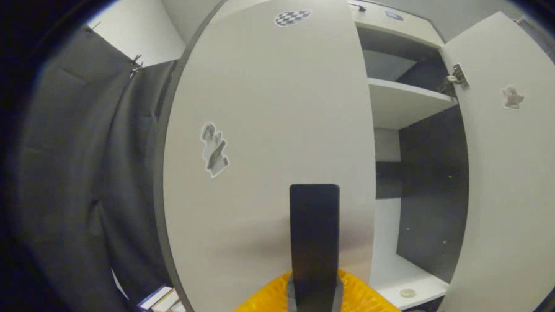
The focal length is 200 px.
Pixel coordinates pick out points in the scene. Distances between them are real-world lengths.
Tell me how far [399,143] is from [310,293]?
557 millimetres

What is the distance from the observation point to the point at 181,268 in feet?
0.617

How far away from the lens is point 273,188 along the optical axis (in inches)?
7.77

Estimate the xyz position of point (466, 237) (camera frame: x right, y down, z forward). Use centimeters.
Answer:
(34.8, 16.6, 21.1)

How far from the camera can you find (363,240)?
175 millimetres

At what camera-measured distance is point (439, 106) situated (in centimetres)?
30.4

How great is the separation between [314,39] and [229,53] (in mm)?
117

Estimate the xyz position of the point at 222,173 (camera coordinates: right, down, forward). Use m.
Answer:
(-0.058, 0.020, 0.203)

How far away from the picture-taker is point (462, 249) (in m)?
0.212

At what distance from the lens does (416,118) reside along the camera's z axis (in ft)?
1.313

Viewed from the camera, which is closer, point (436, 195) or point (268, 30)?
point (268, 30)

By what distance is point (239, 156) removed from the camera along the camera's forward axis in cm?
20.5

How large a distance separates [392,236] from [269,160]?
0.511 metres

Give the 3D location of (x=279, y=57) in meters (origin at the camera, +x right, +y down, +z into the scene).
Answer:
(-0.003, -0.143, 0.226)

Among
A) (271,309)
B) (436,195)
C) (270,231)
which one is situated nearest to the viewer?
(271,309)

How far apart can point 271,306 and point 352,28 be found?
0.375 meters

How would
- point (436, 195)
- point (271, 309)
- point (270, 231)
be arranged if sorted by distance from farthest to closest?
point (436, 195)
point (270, 231)
point (271, 309)

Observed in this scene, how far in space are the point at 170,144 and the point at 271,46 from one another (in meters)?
0.189

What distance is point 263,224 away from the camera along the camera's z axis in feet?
0.630

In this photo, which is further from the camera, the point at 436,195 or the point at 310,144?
the point at 436,195

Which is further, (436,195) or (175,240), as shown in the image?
(436,195)

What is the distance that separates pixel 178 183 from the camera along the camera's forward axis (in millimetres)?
204

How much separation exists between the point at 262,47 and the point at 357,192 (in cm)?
23.8
